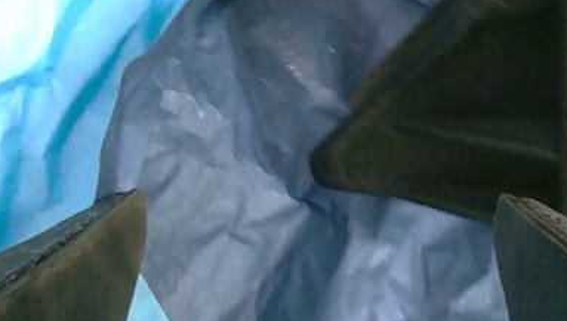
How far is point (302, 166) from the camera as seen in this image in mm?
230

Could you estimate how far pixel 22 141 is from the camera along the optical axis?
16.1 cm

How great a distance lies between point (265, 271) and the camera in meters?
0.220

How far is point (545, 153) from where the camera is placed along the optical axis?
15.7 centimetres

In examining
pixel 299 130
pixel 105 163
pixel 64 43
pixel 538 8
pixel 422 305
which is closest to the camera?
pixel 538 8

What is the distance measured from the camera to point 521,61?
6.02 inches

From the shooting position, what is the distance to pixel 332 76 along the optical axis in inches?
9.38

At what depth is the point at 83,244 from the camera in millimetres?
115

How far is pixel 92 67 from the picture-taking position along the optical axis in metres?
0.174

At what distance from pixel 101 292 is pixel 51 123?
6.1cm

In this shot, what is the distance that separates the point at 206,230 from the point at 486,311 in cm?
13.6

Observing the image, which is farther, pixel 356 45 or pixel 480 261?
pixel 480 261

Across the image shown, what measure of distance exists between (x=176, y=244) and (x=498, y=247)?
0.101 meters

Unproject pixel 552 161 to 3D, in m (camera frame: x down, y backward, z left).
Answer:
(0.000, -0.157, -0.068)

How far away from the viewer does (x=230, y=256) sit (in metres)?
0.213

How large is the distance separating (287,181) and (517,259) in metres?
0.107

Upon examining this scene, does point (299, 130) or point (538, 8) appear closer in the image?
point (538, 8)

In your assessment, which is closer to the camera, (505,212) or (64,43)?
(505,212)

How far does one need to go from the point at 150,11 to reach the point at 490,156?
0.345 ft

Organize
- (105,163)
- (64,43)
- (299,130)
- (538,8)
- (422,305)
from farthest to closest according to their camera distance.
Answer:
(422,305)
(299,130)
(105,163)
(64,43)
(538,8)

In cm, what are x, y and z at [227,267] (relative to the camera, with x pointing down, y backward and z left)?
(3.5, -21.3, 1.8)

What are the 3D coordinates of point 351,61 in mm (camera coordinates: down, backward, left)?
(-38, -243, -27)
